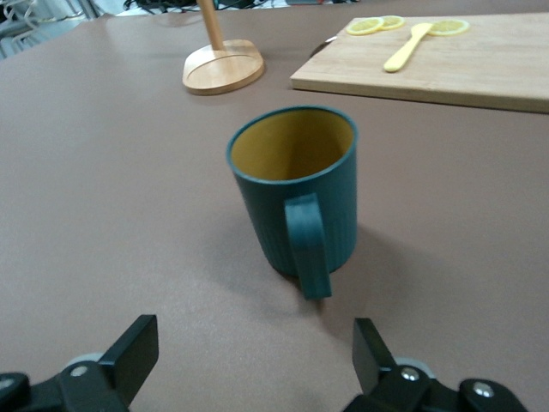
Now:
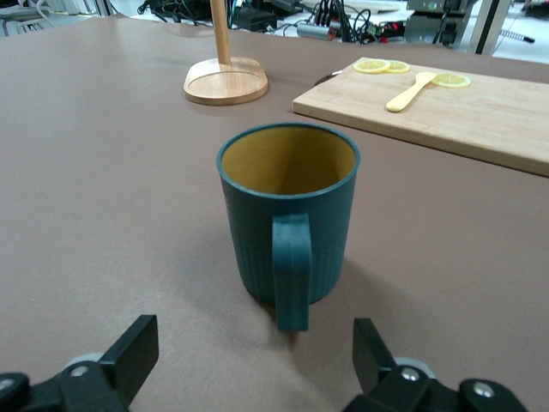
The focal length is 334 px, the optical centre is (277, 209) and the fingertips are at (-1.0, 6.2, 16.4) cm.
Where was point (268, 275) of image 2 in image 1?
[289, 252]
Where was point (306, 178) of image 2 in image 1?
[312, 157]
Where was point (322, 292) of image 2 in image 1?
[341, 260]
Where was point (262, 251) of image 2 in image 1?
[281, 232]
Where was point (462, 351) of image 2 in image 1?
[477, 295]
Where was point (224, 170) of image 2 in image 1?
[234, 164]
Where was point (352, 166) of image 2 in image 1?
[351, 141]
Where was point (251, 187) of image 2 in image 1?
[261, 176]
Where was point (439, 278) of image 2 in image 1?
[452, 231]
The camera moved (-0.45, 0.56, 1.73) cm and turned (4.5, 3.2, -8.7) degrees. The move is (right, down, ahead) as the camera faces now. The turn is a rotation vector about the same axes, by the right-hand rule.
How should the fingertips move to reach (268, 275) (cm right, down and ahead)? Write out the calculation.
Same point in image 1: (289, 252)
Lens distortion: small
Corrected for the turn = (289, 252) rotated by (-4.5, -3.2, 8.7) degrees = (262, 279)
Parallax in x = 262 − 268 = -6 px, too small to triangulate
Depth ≈ 20.1 cm
Right of the camera = (x − centre x) × depth / focal length = (268 − 277) × 20.1 / 334 = -0.5 cm
Down from the camera = (y − centre y) × depth / focal length = (275 − 209) × 20.1 / 334 = 4.0 cm
From the fingertips = (right, down, depth) − fingertips = (-0.5, 4.0, 20.1) − (-1.0, 6.2, 16.4) = (0.5, -2.2, 3.7) cm
Would the fingertips close on that exact spot? no
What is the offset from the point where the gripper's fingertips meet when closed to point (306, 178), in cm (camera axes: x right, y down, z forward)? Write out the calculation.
Same point in image 1: (312, 157)
Lens distortion: small, but the parallax is too slight for a reliable depth
Depth ≈ 24.5 cm
Right of the camera = (x − centre x) × depth / focal length = (306 − 277) × 24.5 / 334 = 2.1 cm
Down from the camera = (y − centre y) × depth / focal length = (178 − 209) × 24.5 / 334 = -2.3 cm
From the fingertips = (right, down, depth) − fingertips = (2.1, -2.3, 24.5) − (-1.0, 6.2, 16.4) = (3.1, -8.5, 8.1) cm
Would the fingertips close on that exact spot? no
